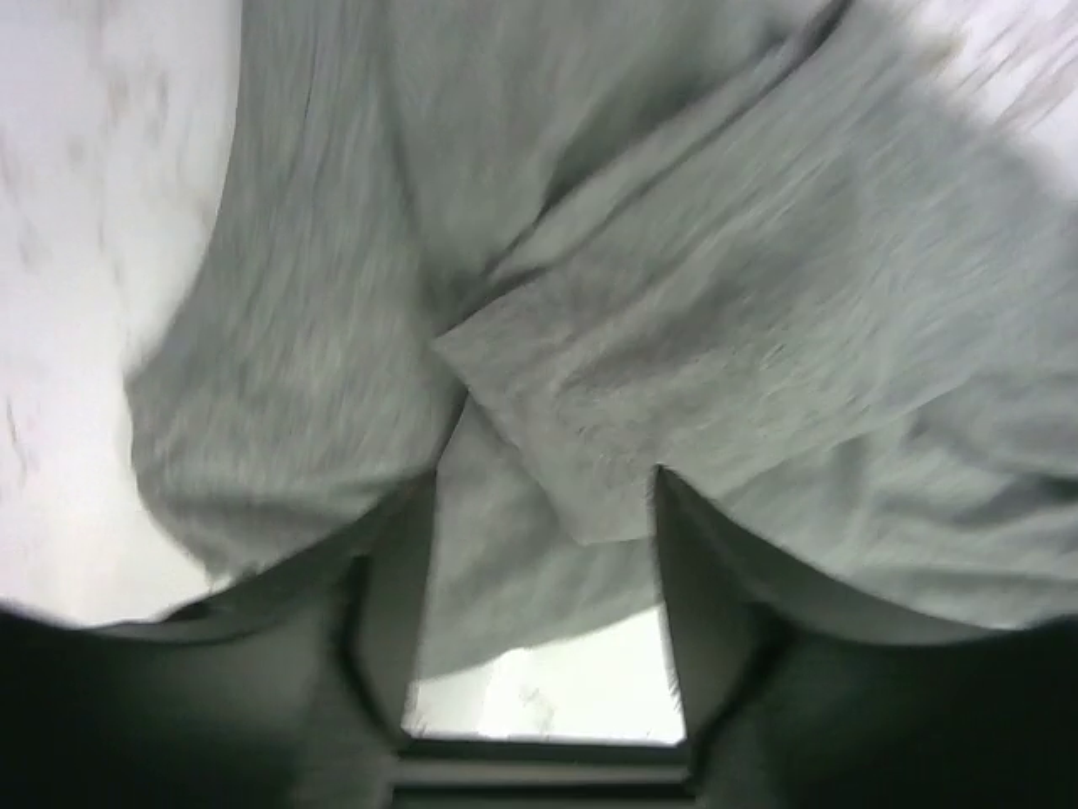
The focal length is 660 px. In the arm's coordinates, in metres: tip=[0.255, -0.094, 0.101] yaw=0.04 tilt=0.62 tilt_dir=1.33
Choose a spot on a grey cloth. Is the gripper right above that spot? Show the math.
Grey cloth: pixel (590, 240)
Where the gripper would land: (496, 391)
Error right in the image ≈ 0.033 m
Error up in the image ≈ 0.051 m
Image right, in the arm's axes = (cos(yaw), sin(yaw)) = (cos(0.04), sin(0.04)) = (0.999, 0.040)
Image up, in the arm's axes = (-sin(yaw), cos(yaw)) = (-0.040, 0.999)
Move = error right · image right + error up · image up = 0.033 · (0.999, 0.040) + 0.051 · (-0.040, 0.999) = (0.031, 0.052) m
New position = tip + move = (0.255, -0.094) + (0.031, 0.052) = (0.286, -0.042) m
Length of the move = √(0.031² + 0.052²) = 0.061 m
Lined up (within 0.02 m)? 0.061 ≥ 0.02, so no
